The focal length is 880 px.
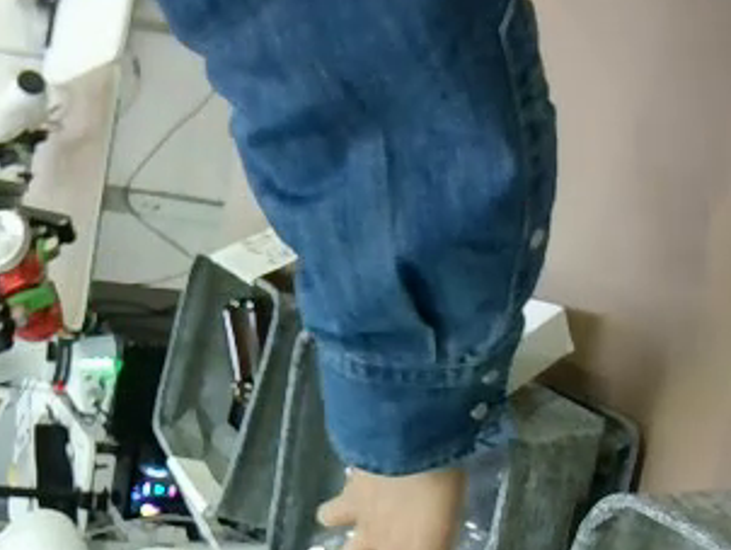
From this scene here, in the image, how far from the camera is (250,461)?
768mm

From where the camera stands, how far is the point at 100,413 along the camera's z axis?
1.981m

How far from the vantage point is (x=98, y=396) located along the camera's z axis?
1973 mm

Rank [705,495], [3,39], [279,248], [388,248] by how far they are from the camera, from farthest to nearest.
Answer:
[3,39] → [279,248] → [705,495] → [388,248]

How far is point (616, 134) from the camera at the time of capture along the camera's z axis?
0.560m

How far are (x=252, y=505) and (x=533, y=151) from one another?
1.716 feet

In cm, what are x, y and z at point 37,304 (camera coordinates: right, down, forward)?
(-27.5, 2.1, 71.0)

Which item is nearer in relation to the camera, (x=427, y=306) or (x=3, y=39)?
(x=427, y=306)

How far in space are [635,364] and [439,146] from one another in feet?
0.792

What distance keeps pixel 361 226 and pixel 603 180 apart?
25.7 centimetres

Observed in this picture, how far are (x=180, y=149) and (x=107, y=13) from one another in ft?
3.641

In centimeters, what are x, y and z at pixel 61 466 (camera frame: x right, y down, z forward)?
(-77.1, 48.2, 211.7)

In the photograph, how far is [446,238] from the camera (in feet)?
1.180

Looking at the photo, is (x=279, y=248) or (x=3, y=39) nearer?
(x=279, y=248)

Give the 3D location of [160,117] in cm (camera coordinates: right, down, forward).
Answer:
(-70.5, -56.8, 304.1)

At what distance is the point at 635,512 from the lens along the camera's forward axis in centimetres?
39.8

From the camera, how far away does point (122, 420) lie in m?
2.015

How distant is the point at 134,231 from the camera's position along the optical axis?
299.3 cm

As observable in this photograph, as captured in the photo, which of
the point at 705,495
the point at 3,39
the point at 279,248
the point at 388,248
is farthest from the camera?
the point at 3,39

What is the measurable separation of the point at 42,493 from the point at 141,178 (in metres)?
1.306

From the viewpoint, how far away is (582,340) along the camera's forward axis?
56.4cm

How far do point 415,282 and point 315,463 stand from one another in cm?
38.6
